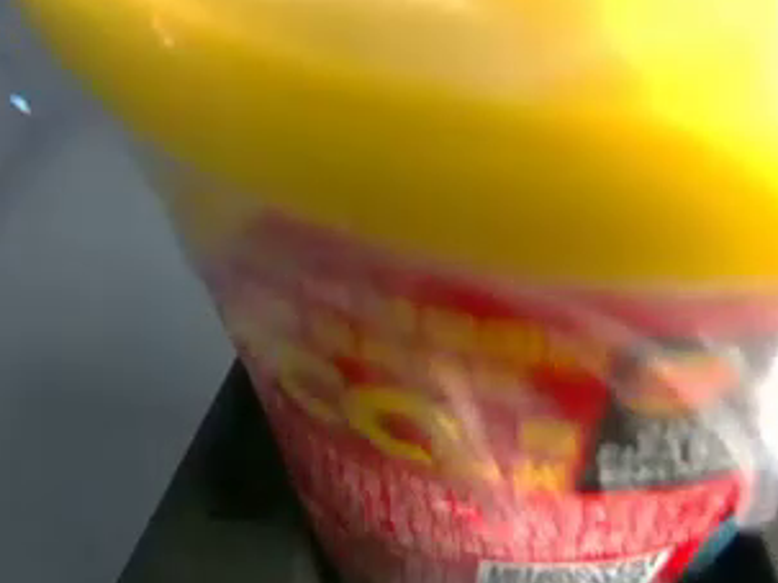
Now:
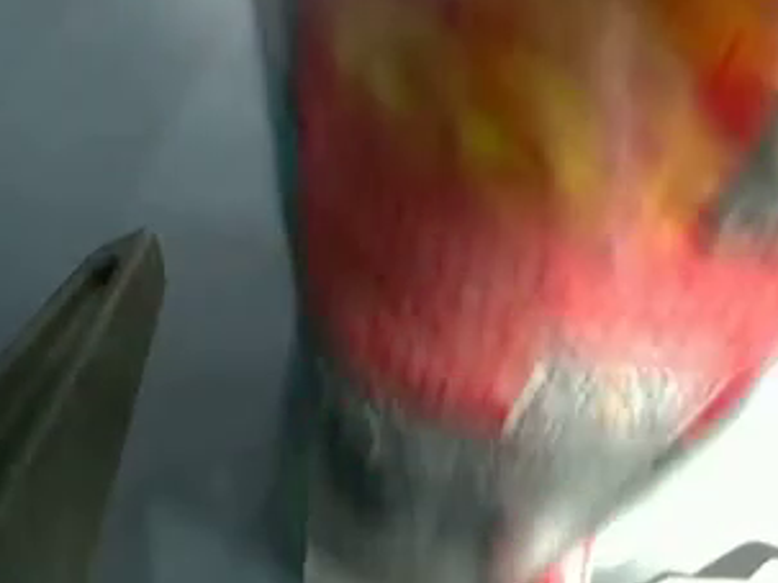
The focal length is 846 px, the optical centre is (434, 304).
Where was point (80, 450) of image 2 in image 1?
on the gripper
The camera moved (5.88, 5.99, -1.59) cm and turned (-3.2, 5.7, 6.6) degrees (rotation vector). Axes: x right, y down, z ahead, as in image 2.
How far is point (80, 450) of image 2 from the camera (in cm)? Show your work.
In image 1: it moves with the camera, so can't triangulate
Depth by eye: about 9.7 cm
